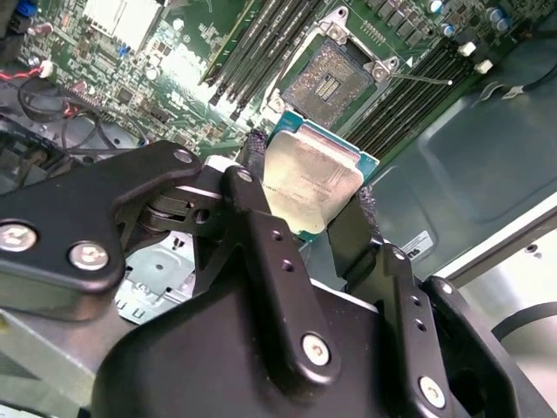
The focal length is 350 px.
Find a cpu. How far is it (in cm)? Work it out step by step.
Pixel: (315, 178)
Edge pixels: (264, 153), (346, 203)
Size in the image = sqrt((346 - 264)^2 + (203 - 153)^2) = 96 px
Actual size ≈ 4.2 cm
Distance from the camera = focal length * actual size / size in the image = 350 * 4.2 / 96 = 15.3 cm
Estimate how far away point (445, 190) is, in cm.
24.2
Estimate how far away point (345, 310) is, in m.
0.09
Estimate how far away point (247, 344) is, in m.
0.07
